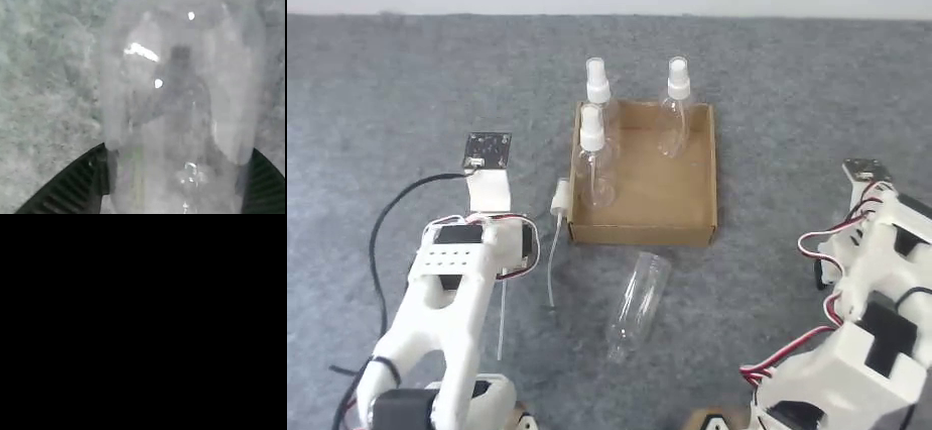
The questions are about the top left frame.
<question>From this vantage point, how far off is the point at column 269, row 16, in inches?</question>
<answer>3.9 in</answer>
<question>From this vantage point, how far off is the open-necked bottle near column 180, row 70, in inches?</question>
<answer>4.1 in</answer>
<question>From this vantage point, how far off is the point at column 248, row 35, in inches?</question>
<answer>3.9 in</answer>
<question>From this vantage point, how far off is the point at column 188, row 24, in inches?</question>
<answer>3.8 in</answer>
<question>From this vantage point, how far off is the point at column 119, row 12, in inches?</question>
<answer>4.0 in</answer>
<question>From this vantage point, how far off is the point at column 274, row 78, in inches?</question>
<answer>4.2 in</answer>
